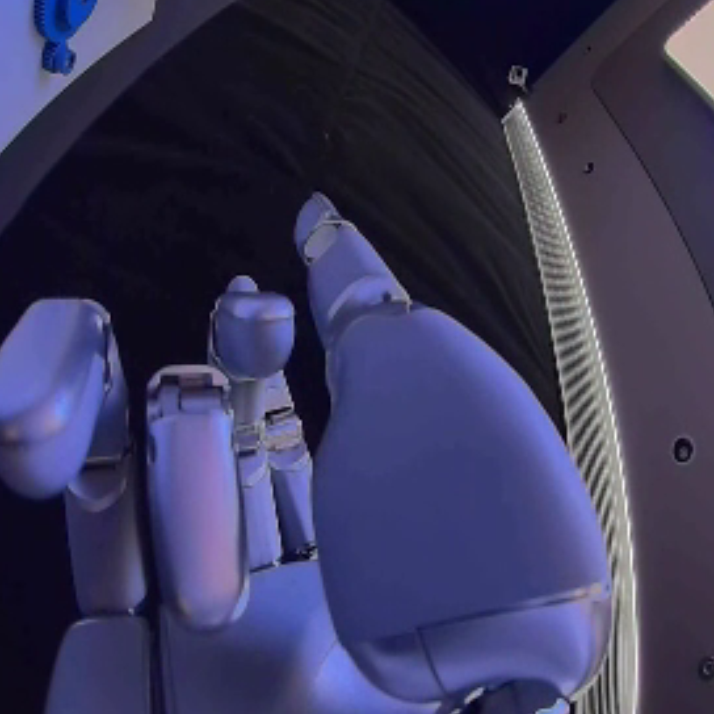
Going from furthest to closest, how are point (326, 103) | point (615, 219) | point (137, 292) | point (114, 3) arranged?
1. point (615, 219)
2. point (326, 103)
3. point (137, 292)
4. point (114, 3)

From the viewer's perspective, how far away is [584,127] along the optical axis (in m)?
1.885

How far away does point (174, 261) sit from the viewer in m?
0.696

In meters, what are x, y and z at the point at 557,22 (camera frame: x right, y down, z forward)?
(1.640, -2.131, 2.090)

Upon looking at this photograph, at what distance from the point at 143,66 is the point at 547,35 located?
3195 millimetres

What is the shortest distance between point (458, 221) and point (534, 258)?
725mm

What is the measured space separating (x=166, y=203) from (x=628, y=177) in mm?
2134

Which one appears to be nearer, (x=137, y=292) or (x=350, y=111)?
(x=137, y=292)

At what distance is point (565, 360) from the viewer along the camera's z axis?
1.523 metres

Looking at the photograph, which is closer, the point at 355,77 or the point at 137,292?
the point at 137,292

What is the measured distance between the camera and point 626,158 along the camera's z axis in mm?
1541

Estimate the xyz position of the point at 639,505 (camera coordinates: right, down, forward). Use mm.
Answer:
(1073, 449, 1057)

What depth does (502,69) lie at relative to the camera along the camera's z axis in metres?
2.554

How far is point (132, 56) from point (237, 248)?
0.516m

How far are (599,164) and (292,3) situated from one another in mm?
1830

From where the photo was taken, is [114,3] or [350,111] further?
[350,111]

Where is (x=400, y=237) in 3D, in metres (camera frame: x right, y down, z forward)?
(0.148, -0.323, 1.164)

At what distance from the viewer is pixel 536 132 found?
7.625 ft

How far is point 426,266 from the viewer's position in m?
1.199

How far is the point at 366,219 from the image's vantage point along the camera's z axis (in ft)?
3.571

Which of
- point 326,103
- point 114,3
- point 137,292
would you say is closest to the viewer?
point 114,3

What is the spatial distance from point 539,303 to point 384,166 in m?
1.021

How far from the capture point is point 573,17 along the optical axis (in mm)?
2002
